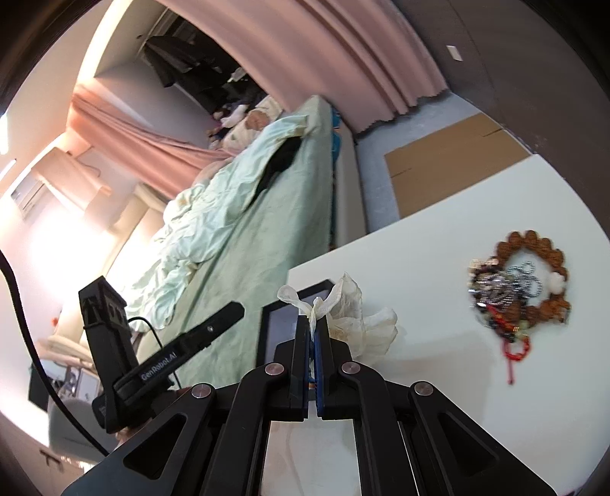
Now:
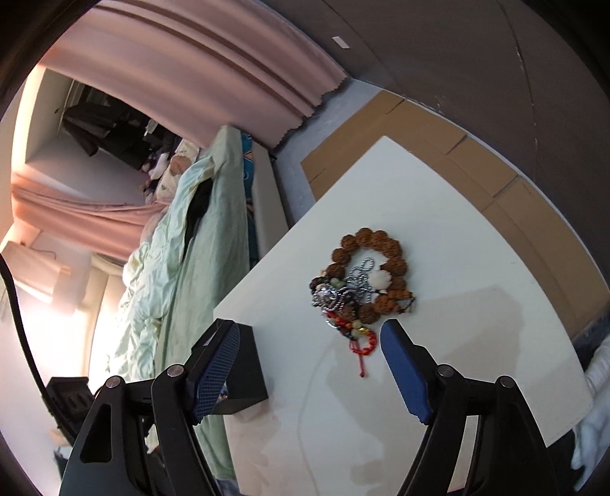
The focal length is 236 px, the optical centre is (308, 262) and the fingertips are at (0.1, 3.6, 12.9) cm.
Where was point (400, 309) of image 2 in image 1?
[560, 318]
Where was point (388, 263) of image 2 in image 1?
[559, 270]
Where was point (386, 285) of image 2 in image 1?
[560, 291]
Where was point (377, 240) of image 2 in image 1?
[545, 246]
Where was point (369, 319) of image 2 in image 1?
[534, 322]
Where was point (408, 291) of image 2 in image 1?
[567, 302]
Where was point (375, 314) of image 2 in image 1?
[538, 319]
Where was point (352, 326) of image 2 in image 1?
[516, 327]
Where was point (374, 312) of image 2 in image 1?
[539, 316]
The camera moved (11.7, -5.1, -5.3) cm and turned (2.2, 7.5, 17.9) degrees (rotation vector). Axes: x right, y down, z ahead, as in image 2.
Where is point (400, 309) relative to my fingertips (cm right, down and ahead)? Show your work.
Same point in image 1: (560, 318)
Lens distortion: too large to triangulate
Depth ≈ 17.4 cm
Right of the camera ≈ 7.3 cm
Down from the camera ≈ 3.7 cm
Offset = (right, down, depth) - fingertips = (7.3, 3.7, 17.4) - (0.1, 3.6, 12.9) = (7.2, 0.1, 4.5) cm
Between the fingers? no
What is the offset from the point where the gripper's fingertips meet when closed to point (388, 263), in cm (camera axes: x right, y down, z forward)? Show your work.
Same point in image 1: (559, 270)
Lens distortion: too large to triangulate
Depth ≈ 18.6 cm
Right of the camera ≈ 6.5 cm
Down from the camera ≈ 0.1 cm
Offset = (right, down, depth) - fingertips = (6.5, 0.1, 18.6) - (0.1, 3.6, 12.9) = (6.4, -3.5, 5.7) cm
Between the fingers? no
